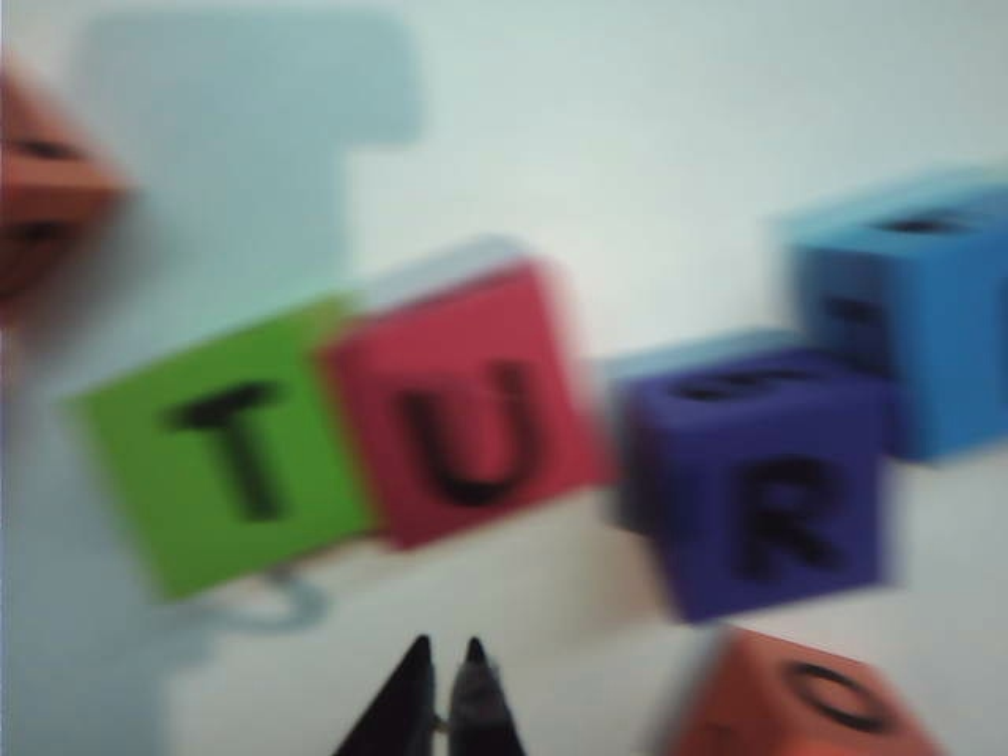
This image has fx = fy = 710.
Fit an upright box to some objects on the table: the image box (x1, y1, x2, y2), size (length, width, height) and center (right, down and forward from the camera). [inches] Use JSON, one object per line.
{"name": "blue letter block", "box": [621, 350, 890, 621], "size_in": [2.1, 1.9, 2.0], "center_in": [2.3, 0.9, 7.1]}

